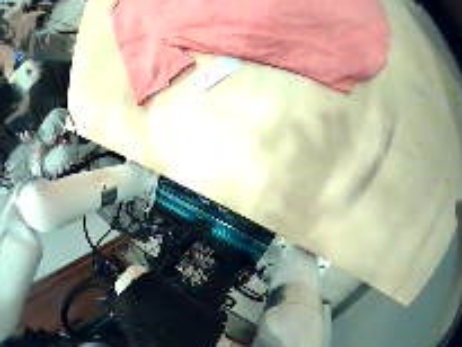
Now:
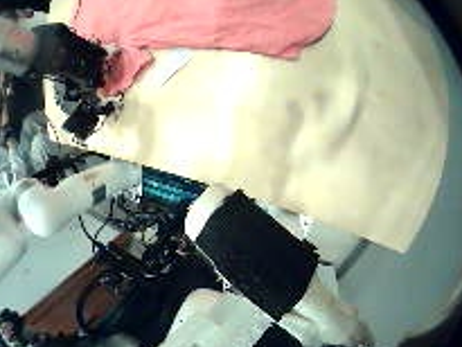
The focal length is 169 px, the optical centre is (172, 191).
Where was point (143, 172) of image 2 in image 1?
[159, 181]
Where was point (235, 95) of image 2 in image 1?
[277, 118]
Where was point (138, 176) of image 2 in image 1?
[153, 185]
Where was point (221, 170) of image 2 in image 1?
[248, 195]
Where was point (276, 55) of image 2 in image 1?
[328, 84]
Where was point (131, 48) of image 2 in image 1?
[172, 48]
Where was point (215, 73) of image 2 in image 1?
[259, 90]
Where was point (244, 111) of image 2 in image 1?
[284, 137]
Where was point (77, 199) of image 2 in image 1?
[84, 198]
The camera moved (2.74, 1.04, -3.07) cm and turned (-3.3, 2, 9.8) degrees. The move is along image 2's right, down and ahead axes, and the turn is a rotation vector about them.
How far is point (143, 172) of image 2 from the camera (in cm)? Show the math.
Match in image 1: (159, 181)
Lens distortion: small
With the camera's turn undone = (159, 181) rotated by (3.3, -2, -9.8) degrees = (151, 174)
Disparity in x = 151 − 143 = 8 px, too small to triangulate
Depth by eye ≈ 50.4 cm
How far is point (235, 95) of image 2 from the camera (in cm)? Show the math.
Match in image 1: (277, 118)
Lens distortion: too large to triangulate
Depth by eye ≈ 25.9 cm
